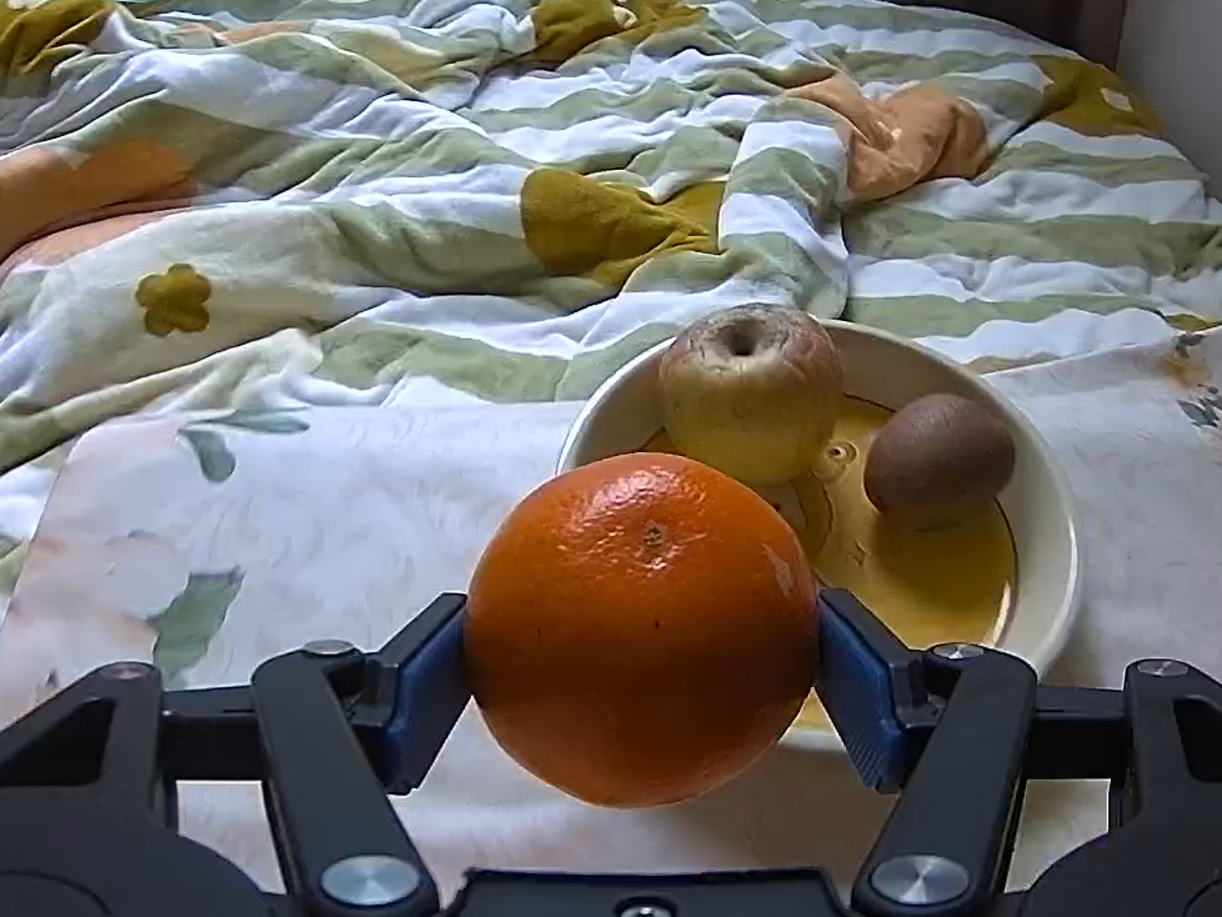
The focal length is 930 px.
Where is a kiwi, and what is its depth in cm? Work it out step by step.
Pixel: (941, 460)
Opposite edges: (930, 395), (946, 529)
Size in pixels = sqrt((946 - 930)^2 + (529 - 395)^2) = 135 px
Physical size ≈ 5.2 cm
Distance from the camera = focal length * physical size / size in pixels = 930 * 5.2 / 135 = 35.8 cm
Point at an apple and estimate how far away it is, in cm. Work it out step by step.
Pixel: (745, 390)
Opposite edges: (671, 345), (832, 435)
Size in pixels = sqrt((832 - 671)^2 + (435 - 345)^2) = 184 px
Physical size ≈ 6.9 cm
Distance from the camera = focal length * physical size / size in pixels = 930 * 6.9 / 184 = 34.9 cm
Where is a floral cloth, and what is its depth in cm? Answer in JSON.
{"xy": [347, 516], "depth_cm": 35.9}
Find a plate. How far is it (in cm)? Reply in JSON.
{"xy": [1040, 589], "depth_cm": 32.2}
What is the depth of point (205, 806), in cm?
26.7
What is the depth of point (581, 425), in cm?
35.1
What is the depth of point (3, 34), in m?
0.793
